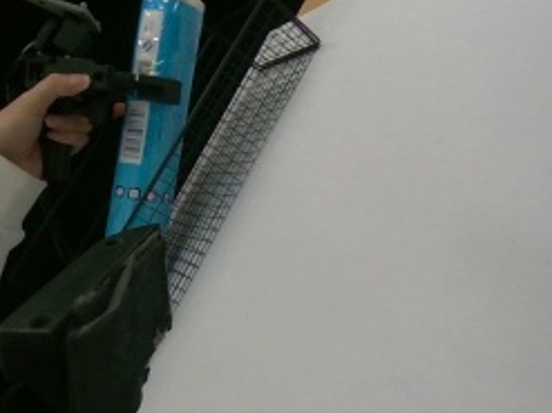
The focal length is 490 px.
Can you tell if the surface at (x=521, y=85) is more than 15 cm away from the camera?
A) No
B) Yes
B
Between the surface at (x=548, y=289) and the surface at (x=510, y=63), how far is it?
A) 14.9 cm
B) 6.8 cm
A
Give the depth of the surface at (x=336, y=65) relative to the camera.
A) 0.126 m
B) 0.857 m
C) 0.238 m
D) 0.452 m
D
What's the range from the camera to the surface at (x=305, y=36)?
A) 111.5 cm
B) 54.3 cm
B
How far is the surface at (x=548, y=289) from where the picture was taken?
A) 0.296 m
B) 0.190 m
B
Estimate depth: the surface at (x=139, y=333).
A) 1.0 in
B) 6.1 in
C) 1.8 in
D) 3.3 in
D
